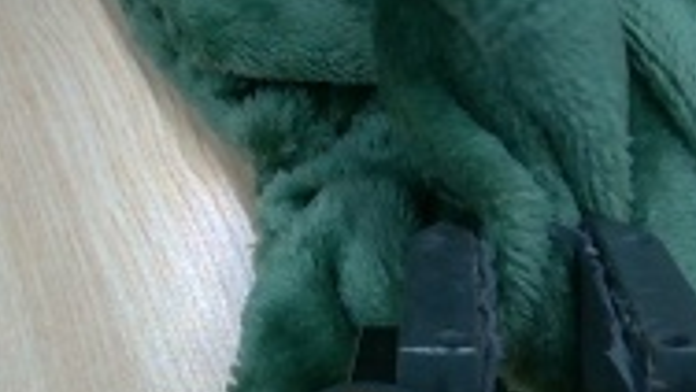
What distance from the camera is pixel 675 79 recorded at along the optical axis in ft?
0.453

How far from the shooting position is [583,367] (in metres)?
0.090

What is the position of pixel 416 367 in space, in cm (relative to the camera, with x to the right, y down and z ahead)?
(0.7, 1.6, 7.5)

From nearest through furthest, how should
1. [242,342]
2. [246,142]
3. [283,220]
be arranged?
[242,342]
[283,220]
[246,142]

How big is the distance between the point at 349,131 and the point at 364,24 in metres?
0.020

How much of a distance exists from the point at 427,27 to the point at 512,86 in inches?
0.74

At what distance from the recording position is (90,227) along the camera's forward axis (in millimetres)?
166

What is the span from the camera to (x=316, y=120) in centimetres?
15.9

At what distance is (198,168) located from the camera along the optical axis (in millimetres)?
173

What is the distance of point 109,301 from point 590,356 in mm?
101

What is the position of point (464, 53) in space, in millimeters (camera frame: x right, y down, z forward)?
(16, -19, 109)

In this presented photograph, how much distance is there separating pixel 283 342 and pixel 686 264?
0.219 feet

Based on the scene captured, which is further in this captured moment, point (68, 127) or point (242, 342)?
point (68, 127)

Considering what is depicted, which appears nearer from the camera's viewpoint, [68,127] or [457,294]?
[457,294]

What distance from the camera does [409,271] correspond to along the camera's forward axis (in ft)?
0.296

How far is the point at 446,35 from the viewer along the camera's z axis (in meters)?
0.112

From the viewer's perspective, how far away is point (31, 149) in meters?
0.174

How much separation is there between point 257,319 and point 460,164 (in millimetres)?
34

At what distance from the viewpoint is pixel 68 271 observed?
162 millimetres

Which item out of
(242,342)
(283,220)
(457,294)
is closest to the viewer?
(457,294)

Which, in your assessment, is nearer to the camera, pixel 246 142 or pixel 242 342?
pixel 242 342

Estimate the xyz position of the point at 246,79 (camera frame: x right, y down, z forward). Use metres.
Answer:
(-0.019, -0.022, 0.161)
